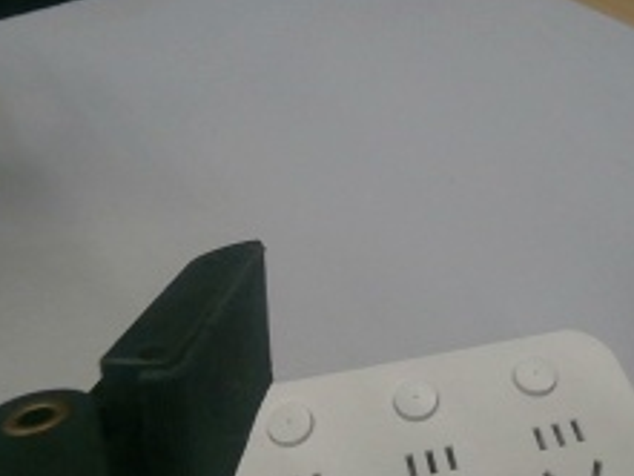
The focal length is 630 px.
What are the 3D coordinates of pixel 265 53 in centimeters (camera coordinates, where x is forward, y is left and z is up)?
(42.7, 3.3, 12.4)

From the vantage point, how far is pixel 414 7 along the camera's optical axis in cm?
46.0

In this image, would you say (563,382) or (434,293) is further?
(434,293)

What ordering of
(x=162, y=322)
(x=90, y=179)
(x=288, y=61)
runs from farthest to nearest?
(x=288, y=61) > (x=90, y=179) > (x=162, y=322)

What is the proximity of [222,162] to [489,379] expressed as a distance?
0.660 feet

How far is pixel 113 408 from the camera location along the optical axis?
0.070 m

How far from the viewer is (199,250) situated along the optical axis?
30.3 cm

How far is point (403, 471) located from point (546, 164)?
0.661 feet

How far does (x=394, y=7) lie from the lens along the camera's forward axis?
18.17 inches

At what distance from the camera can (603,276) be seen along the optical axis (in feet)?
0.883

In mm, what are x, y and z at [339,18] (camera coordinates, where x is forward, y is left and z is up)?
(455, -18, 159)

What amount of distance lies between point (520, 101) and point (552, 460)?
24.2 centimetres

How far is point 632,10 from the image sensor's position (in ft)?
1.456

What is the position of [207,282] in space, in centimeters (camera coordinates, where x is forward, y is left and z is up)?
(8.8, 1.5, -0.6)

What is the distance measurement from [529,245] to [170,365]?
0.247 metres

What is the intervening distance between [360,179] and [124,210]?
4.72 inches

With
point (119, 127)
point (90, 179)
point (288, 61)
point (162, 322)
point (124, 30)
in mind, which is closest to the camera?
point (162, 322)

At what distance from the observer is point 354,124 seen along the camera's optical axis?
0.364 meters

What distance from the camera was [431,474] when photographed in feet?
0.608

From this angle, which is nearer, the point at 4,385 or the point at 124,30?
the point at 4,385

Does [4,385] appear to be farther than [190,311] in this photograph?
Yes

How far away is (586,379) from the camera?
20.1cm

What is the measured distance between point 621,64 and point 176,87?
11.28 inches
